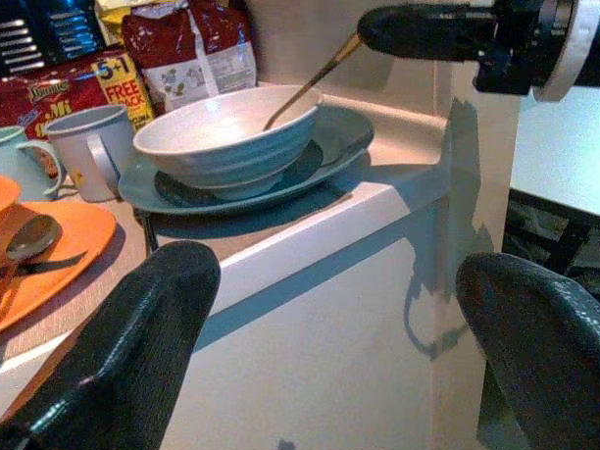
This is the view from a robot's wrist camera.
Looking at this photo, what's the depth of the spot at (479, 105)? Roughly 0.337 m
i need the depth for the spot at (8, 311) Roughly 0.258 m
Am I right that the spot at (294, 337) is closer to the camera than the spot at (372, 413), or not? Yes
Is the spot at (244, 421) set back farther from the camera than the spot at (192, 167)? Yes
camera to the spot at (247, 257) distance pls Roughly 0.279 m
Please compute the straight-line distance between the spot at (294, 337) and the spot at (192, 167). Roughly 0.173 m
